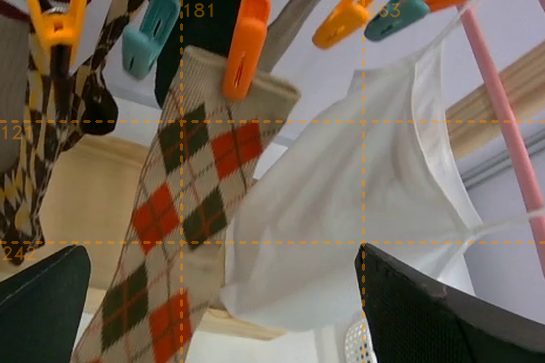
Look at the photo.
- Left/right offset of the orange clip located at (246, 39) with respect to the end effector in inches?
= 0.5 to the right
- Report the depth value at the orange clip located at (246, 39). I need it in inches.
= 8.9
